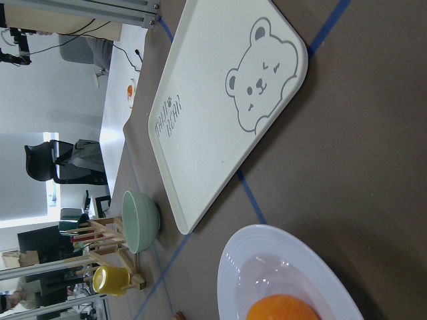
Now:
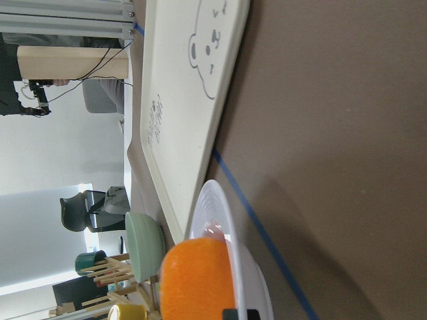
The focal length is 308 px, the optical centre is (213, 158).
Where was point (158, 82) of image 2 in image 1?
[179, 84]
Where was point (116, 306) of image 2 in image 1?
[102, 267]
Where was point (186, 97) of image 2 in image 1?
[214, 114]
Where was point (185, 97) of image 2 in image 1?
[212, 113]
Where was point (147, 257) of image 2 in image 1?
[146, 234]
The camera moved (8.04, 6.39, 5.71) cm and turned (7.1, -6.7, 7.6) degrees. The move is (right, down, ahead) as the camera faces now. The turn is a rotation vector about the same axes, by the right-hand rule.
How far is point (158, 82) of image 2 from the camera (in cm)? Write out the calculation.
Match in image 1: (179, 84)
Lens distortion: small
Without the rotation = (179, 84) rotated by (-7.1, 6.7, -7.6) degrees = (209, 126)
Parallax in x = 209 - 158 = 51 px
Pixels from centre = 209 - 213 = -4 px
Depth = (focal length * move right - pixels from centre * move ahead) / parallax = (308 * 8.04 - (-4) * 5.71) / 51 = (2476.32 - (-22.84)) / 51 = 2499.16 / 51 = 49.0 cm
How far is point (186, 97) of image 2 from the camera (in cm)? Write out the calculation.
Match in image 1: (214, 114)
Lens distortion: small
Without the rotation = (214, 114) rotated by (-7.1, 6.7, -7.6) degrees = (247, 150)
Parallax in x = 247 - 186 = 61 px
Pixels from centre = 247 - 213 = 34 px
Depth = (focal length * move right - pixels from centre * move ahead) / parallax = (308 * 8.04 - 34 * 5.71) / 61 = (2476.32 - 194.14) / 61 = 2282.18 / 61 = 37.4 cm
